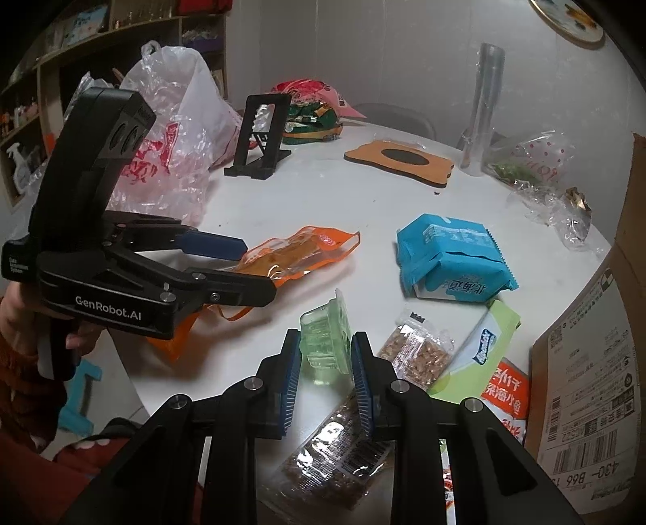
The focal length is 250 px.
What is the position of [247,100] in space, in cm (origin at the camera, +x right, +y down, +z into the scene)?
(-12.5, -29.1, 32.6)

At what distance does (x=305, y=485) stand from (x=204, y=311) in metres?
0.139

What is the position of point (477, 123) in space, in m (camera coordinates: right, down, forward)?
(0.313, -0.306, 0.359)

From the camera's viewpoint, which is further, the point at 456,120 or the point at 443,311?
the point at 456,120

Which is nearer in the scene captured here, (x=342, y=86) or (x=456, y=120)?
(x=456, y=120)

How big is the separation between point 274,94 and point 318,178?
0.164m

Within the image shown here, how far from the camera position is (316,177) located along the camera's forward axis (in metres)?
0.345

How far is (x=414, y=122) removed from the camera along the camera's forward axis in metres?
0.775

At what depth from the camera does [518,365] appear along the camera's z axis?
138 mm

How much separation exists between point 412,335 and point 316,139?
47.8cm

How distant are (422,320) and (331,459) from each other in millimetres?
112

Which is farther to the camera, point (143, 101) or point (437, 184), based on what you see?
point (437, 184)

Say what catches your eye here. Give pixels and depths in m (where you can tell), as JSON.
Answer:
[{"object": "orange sachet", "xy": [504, 392], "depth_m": 0.118}, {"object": "grain bar", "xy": [419, 351], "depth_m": 0.147}, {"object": "open cardboard box", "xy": [585, 364]}, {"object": "small clear green jelly pack", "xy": [324, 347]}, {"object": "white table", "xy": [323, 194], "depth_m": 0.306}, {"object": "blue biscuit pack", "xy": [447, 255], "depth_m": 0.161}]

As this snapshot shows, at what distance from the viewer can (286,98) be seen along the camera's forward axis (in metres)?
0.311

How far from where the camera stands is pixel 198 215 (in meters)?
0.249

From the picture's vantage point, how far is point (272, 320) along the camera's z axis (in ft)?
0.559

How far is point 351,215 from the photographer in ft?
0.890

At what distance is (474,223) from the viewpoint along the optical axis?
0.196 metres
